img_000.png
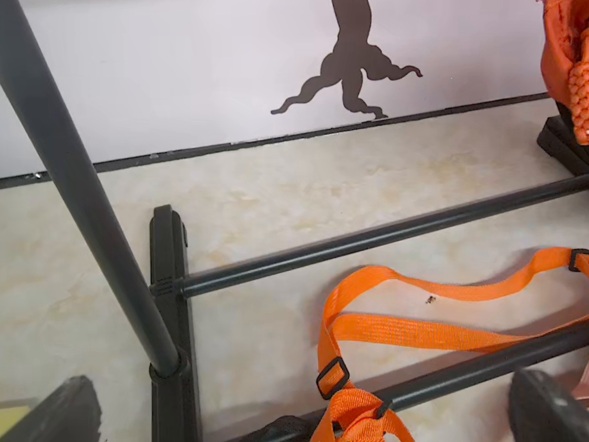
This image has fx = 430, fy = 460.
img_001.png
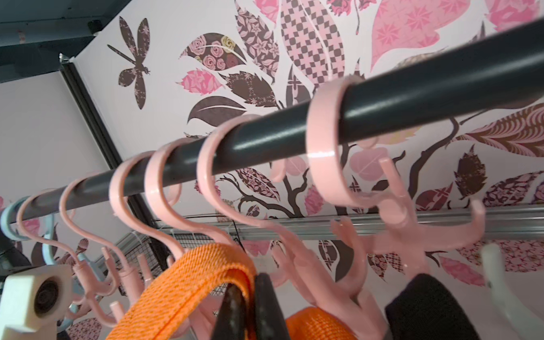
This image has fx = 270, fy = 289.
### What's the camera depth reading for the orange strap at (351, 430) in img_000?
34.0 cm

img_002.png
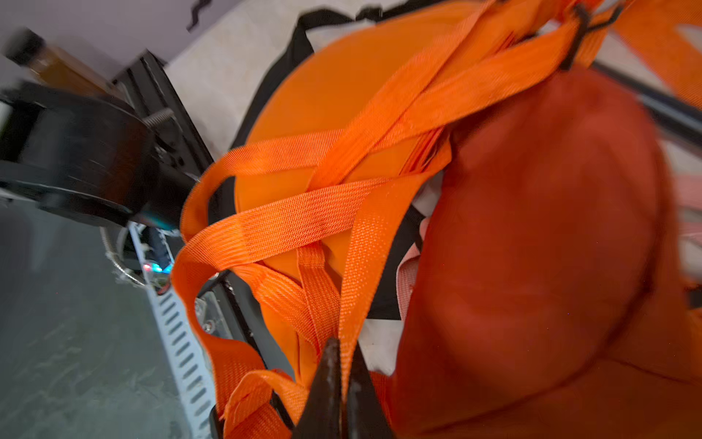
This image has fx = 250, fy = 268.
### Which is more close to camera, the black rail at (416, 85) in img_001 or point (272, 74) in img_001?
The black rail at (416, 85) in img_001

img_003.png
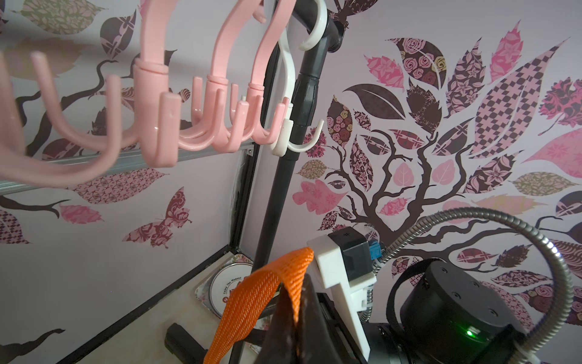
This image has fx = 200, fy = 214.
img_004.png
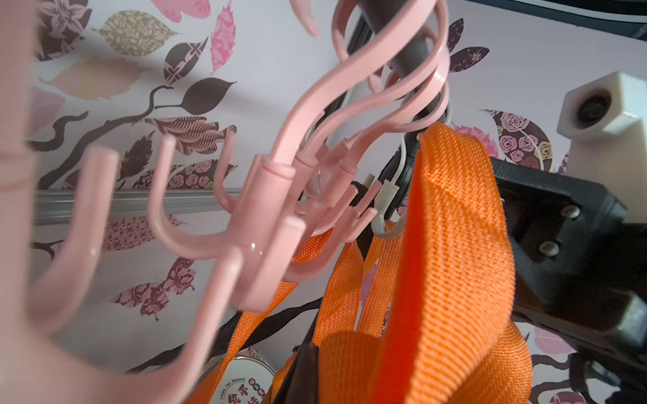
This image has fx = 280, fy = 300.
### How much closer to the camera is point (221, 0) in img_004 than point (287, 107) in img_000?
27.4 cm

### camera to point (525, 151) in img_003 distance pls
41.8 cm

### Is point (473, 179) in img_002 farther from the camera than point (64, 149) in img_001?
No

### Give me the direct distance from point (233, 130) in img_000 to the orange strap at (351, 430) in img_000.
44.4 cm

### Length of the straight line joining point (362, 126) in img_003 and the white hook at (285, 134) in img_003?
41.8 cm

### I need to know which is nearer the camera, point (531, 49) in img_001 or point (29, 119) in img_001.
Point (531, 49) in img_001

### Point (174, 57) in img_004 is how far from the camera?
37.2 cm

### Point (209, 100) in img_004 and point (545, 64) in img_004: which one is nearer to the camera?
Point (209, 100) in img_004

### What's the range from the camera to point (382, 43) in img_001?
38.0 cm

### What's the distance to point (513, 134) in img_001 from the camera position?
37.8 cm

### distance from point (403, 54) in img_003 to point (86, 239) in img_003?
79.1 cm

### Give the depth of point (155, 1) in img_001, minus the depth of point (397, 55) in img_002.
29.7 cm

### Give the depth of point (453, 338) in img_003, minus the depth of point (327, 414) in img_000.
-18.0 cm

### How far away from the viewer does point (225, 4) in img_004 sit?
39.0 cm

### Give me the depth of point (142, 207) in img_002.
21.5 cm

